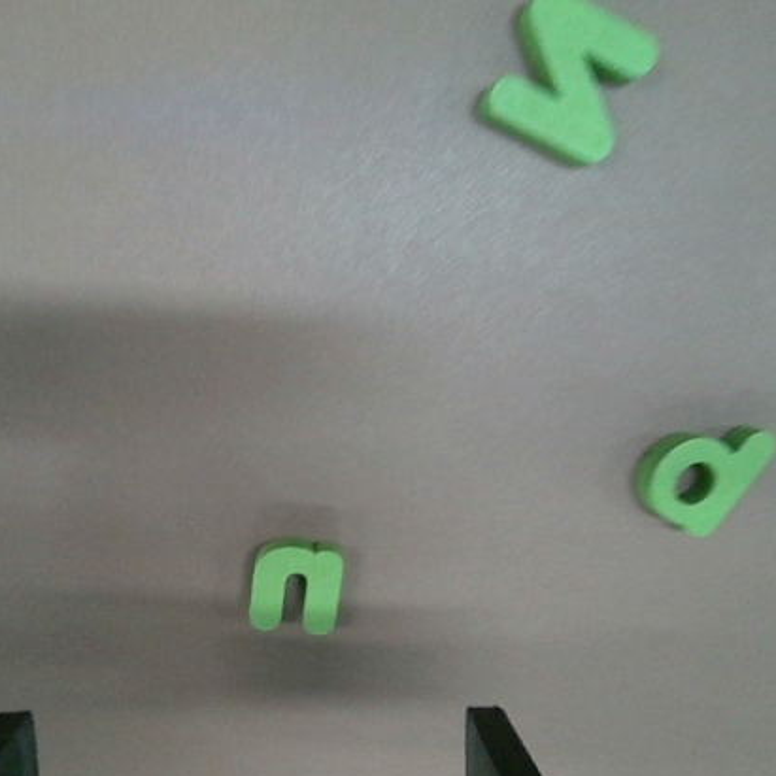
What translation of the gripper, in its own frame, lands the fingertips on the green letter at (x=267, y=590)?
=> right 3mm, up 22mm, forward 29mm
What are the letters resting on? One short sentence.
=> They are lying on a plain grey surface.
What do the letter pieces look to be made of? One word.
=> foam
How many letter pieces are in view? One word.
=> three
